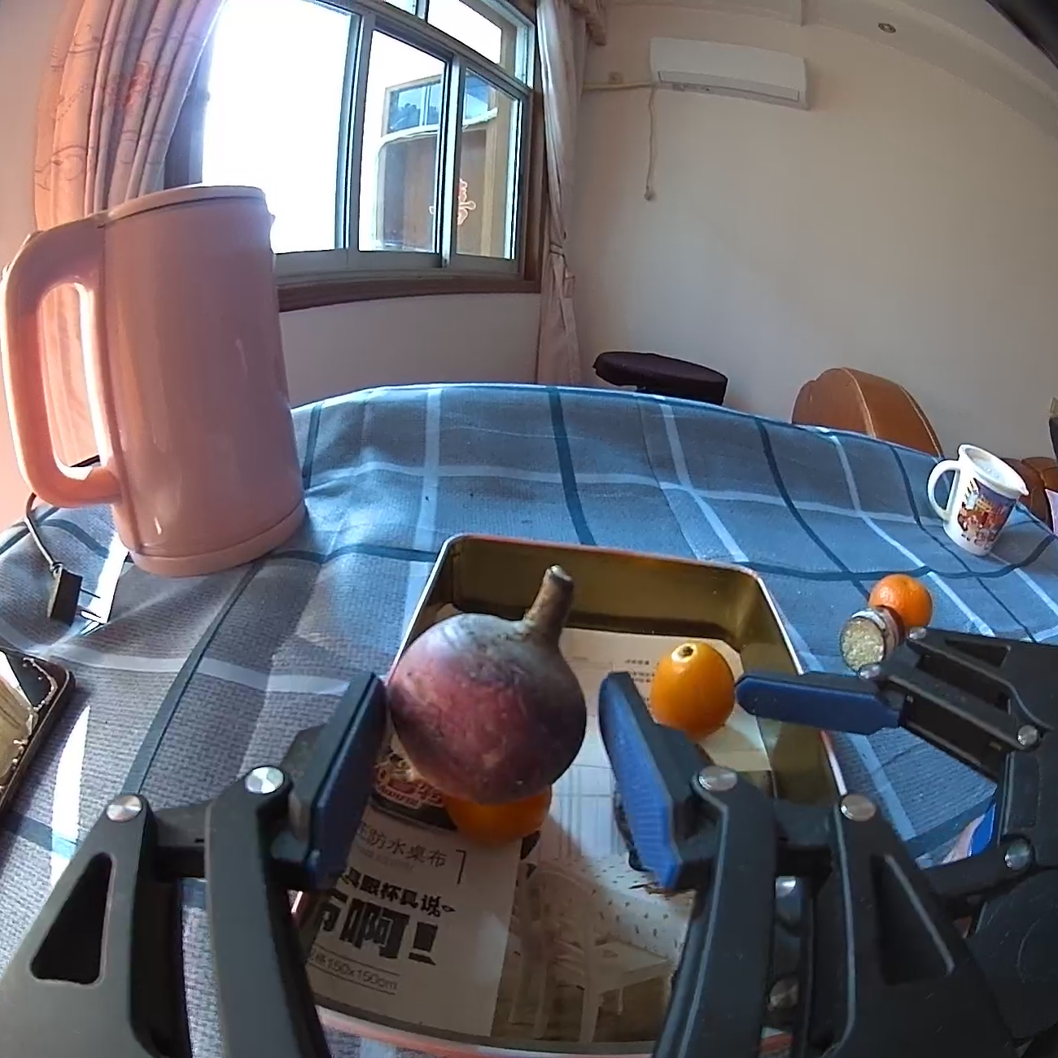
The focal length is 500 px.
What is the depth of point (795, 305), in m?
1.85
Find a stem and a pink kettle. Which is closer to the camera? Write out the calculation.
Stem: at (551, 608), depth ≈ 11.7 cm
Pink kettle: at (198, 472), depth ≈ 25.2 cm
Comparison: 11.7 < 25.2
Answer: stem
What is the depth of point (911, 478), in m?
0.42
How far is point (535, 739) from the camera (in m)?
0.10
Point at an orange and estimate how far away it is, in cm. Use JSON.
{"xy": [691, 696], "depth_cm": 17.2}
